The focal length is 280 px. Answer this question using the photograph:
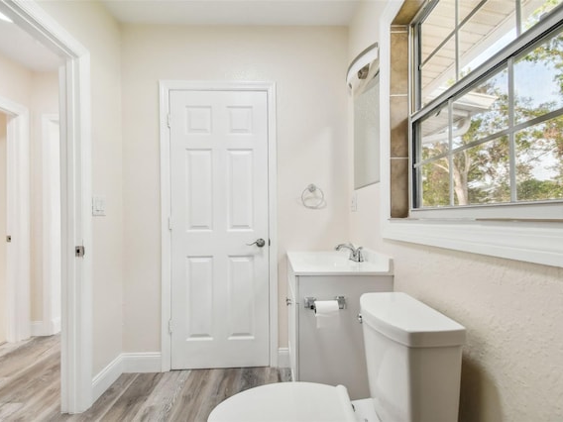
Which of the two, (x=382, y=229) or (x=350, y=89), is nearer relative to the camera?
(x=382, y=229)

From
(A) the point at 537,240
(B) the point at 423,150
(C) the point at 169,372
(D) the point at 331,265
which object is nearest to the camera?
(A) the point at 537,240

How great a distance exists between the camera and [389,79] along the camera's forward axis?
1428 millimetres

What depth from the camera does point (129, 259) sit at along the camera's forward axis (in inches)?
80.6

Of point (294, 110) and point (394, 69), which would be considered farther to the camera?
point (294, 110)

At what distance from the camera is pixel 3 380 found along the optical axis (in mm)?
1925

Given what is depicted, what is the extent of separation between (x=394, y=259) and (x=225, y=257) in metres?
1.18

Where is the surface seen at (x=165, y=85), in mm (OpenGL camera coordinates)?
(-841, 906, -2054)

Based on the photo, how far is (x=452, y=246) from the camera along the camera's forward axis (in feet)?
3.07

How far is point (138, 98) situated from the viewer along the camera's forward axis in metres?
2.06

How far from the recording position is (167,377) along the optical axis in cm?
195

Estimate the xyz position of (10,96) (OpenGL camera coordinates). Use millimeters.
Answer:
(-2327, 982, -2435)

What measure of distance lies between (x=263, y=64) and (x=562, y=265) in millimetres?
2056

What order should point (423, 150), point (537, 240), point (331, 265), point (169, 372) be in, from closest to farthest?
point (537, 240) < point (423, 150) < point (331, 265) < point (169, 372)

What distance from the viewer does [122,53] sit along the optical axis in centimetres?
206

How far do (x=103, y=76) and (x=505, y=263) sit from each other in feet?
7.54

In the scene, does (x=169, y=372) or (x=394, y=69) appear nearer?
(x=394, y=69)

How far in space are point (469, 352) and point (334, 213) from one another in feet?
4.30

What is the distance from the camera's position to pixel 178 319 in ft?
6.72

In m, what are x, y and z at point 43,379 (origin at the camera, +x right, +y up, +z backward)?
(-1.63, -1.15, -1.94)

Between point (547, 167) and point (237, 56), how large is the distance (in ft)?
6.49

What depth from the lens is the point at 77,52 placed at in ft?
5.24

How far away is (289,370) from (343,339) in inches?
33.0
